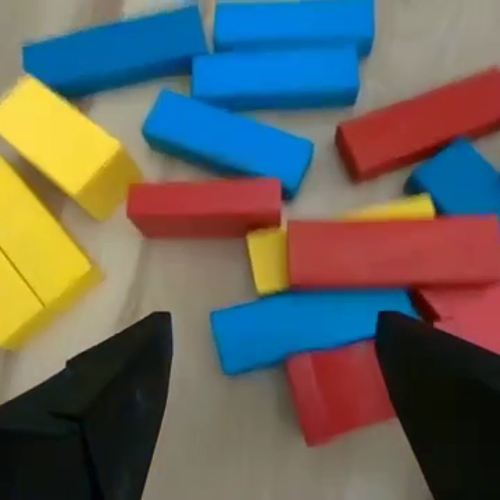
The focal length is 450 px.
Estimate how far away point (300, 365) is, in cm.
16.0
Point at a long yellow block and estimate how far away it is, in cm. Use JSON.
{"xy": [414, 207], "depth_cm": 18.0}
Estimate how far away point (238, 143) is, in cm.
19.5
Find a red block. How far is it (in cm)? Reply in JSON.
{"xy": [402, 132], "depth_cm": 19.0}
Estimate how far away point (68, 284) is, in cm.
18.5
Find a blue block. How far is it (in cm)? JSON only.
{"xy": [139, 49], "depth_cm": 21.6}
